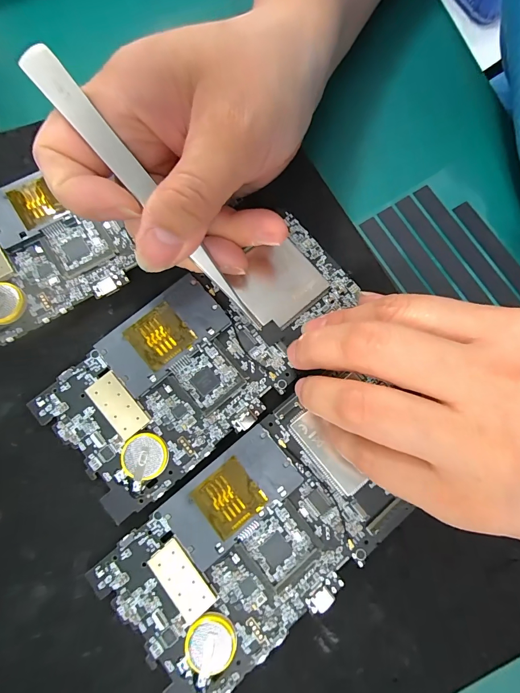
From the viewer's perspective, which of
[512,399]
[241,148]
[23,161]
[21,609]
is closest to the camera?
[512,399]

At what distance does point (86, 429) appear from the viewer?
0.509ft

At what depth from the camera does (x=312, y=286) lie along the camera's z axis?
0.562 feet

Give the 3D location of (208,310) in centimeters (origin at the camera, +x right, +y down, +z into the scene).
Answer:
(-2.5, -1.8, 16.4)

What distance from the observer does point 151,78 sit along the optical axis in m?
0.113

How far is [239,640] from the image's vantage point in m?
0.139

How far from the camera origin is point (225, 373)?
0.164m

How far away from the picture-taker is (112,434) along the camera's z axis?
0.155 metres

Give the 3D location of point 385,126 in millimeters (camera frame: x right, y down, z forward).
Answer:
(74, -130, 201)

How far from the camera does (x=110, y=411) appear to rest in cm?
15.4

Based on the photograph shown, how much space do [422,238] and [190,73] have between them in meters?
0.144

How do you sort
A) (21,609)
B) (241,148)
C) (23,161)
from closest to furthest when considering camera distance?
(241,148), (21,609), (23,161)

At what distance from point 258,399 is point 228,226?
0.080 m

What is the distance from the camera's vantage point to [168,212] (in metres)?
0.121

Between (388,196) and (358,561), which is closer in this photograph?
(358,561)

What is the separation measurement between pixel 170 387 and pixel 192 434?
25mm

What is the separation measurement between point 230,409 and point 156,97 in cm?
12.5

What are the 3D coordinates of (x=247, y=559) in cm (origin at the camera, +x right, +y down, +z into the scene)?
(-0.5, 9.1, 14.6)

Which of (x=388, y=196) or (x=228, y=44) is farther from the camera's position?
(x=388, y=196)

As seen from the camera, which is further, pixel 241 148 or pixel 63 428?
pixel 63 428

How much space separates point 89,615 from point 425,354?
6.72 inches

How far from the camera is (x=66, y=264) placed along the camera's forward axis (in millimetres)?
171

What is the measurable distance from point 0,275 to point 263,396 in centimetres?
13.9
